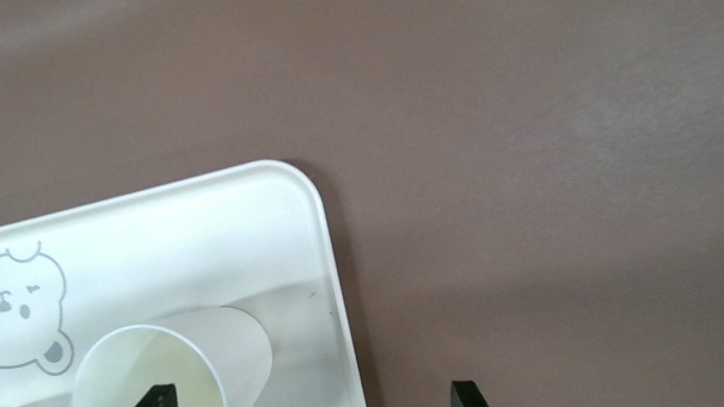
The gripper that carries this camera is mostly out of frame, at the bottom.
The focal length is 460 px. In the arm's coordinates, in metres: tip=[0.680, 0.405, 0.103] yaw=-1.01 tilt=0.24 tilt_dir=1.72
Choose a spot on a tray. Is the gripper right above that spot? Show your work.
Tray: at (237, 236)
Going straight down, the gripper lands at: (363, 322)
Offset right in the picture ≈ -0.074 m
Offset up in the picture ≈ 0.049 m
Picture right, in the arm's axes = (cos(yaw), sin(yaw)) = (cos(-1.01), sin(-1.01)) = (0.532, -0.847)
Picture up, in the arm's axes = (-sin(yaw), cos(yaw)) = (0.847, 0.532)
Move = offset right · picture right + offset up · picture up = -0.074 · (0.532, -0.847) + 0.049 · (0.847, 0.532) = (0.002, 0.089) m
Goal = tip + move = (0.680, 0.405) + (0.002, 0.089) = (0.682, 0.494) m
Length of the move = √(0.002² + 0.089²) = 0.089 m
Lined up (within 0.02 m)? 0.089 ≥ 0.02, so no
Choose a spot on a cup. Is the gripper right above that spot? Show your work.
Cup: at (213, 351)
Going straight down, the gripper lands at: (363, 322)
Offset right in the picture ≈ -0.052 m
Offset up in the picture ≈ 0.004 m
Picture right, in the arm's axes = (cos(yaw), sin(yaw)) = (cos(-1.01), sin(-1.01)) = (0.532, -0.847)
Picture up, in the arm's axes = (-sin(yaw), cos(yaw)) = (0.847, 0.532)
Move = offset right · picture right + offset up · picture up = -0.052 · (0.532, -0.847) + 0.004 · (0.847, 0.532) = (-0.024, 0.046) m
Goal = tip + move = (0.680, 0.405) + (-0.024, 0.046) = (0.656, 0.451) m
Length of the move = √((-0.024)² + 0.046²) = 0.052 m
Lined up (within 0.02 m)? 0.052 ≥ 0.02, so no
